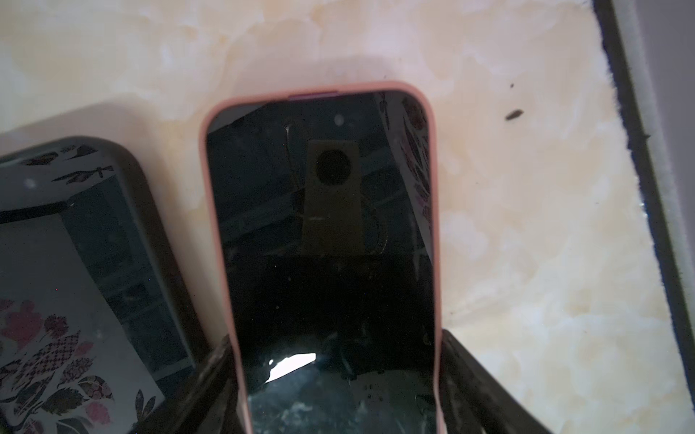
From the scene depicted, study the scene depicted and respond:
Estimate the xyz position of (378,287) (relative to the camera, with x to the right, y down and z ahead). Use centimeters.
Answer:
(1.4, 2.6, 8.2)

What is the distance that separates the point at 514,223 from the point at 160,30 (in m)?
0.150

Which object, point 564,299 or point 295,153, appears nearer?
point 295,153

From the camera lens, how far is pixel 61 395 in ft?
0.293

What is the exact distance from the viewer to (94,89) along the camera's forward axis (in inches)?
3.40

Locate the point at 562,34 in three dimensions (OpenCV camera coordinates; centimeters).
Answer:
(8.7, -6.2, 9.3)

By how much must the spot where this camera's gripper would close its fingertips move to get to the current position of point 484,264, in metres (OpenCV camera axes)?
(0.062, -0.028, 0.007)

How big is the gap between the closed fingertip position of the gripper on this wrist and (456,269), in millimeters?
57

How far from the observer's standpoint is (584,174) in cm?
9.9

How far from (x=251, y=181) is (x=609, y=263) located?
0.149 m

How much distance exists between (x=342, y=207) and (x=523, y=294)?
88mm

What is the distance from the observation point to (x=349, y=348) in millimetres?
83

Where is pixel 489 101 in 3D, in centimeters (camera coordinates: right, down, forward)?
(5.9, -3.8, 9.4)

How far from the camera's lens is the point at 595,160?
9.9cm

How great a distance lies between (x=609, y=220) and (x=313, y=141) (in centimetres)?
12.6

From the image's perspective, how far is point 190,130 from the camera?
0.089m

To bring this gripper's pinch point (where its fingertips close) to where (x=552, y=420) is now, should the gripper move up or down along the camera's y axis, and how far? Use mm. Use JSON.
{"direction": "down", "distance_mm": 41}

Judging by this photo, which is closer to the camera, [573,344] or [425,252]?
[425,252]

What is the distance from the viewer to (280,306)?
81 mm

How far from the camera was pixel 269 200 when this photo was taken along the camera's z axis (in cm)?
7.9

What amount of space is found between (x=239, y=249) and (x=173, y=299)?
3.2 cm

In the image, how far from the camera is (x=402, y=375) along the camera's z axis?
8.6cm

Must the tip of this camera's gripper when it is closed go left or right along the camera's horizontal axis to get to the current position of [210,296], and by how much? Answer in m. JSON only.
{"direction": "left", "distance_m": 0.049}
